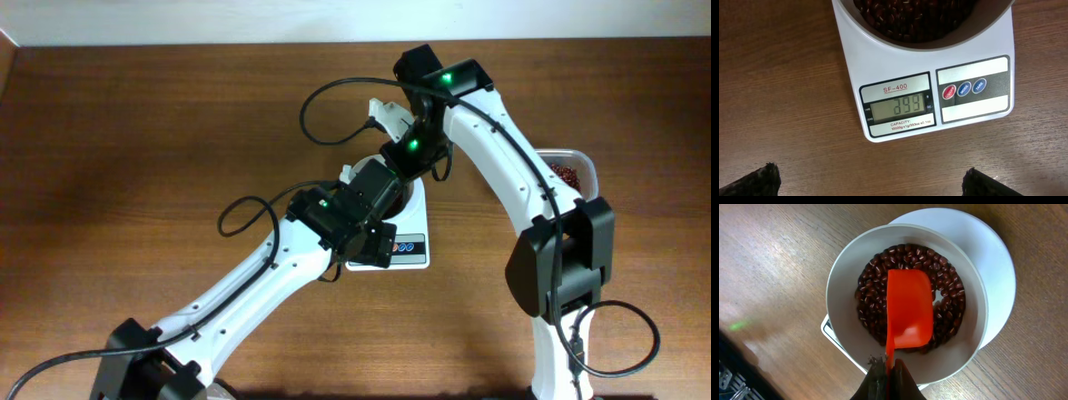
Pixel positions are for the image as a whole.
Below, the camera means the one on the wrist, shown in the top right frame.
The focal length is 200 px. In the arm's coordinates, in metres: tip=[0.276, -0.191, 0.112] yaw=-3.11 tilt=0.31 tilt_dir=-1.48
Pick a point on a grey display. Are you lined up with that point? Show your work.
Grey display: at (900, 105)
Spot straight below the gripper: (876, 126)
Error right in the image ~ 0.024 m
Error up in the image ~ 0.022 m
Image right, in the arm's axes = (cos(yaw), sin(yaw)) = (cos(-3.11), sin(-3.11)) = (-1.000, -0.032)
Image up, in the arm's axes = (-sin(yaw), cos(yaw)) = (0.032, -1.000)
Move = error right * image right + error up * image up = 0.024 * (-1.000, -0.032) + 0.022 * (0.032, -1.000) = (-0.023, -0.023) m
Goal = tip + move = (0.276, -0.191) + (-0.023, -0.023) = (0.253, -0.214) m
Distance to move = sqrt((-0.023)**2 + (-0.023)**2) = 0.033 m
Lined up (within 0.02 m)? 0.033 >= 0.02, so no
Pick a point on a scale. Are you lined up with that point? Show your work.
Scale: at (851, 66)
Spot straight below the gripper: (876, 126)
Error right in the image ~ -0.024 m
Error up in the image ~ 0.060 m
Image right, in the arm's axes = (cos(yaw), sin(yaw)) = (cos(-3.11), sin(-3.11)) = (-1.000, -0.032)
Image up, in the arm's axes = (-sin(yaw), cos(yaw)) = (0.032, -1.000)
Move = error right * image right + error up * image up = -0.024 * (-1.000, -0.032) + 0.060 * (0.032, -1.000) = (0.026, -0.059) m
Goal = tip + move = (0.276, -0.191) + (0.026, -0.059) = (0.302, -0.250) m
Distance to move = sqrt(0.026**2 + (-0.059)**2) = 0.064 m
Lined up (within 0.02 m)? 0.064 >= 0.02, so no
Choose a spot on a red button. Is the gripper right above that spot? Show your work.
Red button: at (949, 92)
Spot straight below the gripper: (876, 126)
Error right in the image ~ 0.070 m
Error up in the image ~ 0.036 m
Image right, in the arm's axes = (cos(yaw), sin(yaw)) = (cos(-3.11), sin(-3.11)) = (-1.000, -0.032)
Image up, in the arm's axes = (-sin(yaw), cos(yaw)) = (0.032, -1.000)
Move = error right * image right + error up * image up = 0.070 * (-1.000, -0.032) + 0.036 * (0.032, -1.000) = (-0.069, -0.038) m
Goal = tip + move = (0.276, -0.191) + (-0.069, -0.038) = (0.207, -0.229) m
Distance to move = sqrt((-0.069)**2 + (-0.038)**2) = 0.079 m
Lined up (within 0.02 m)? 0.079 >= 0.02, so no
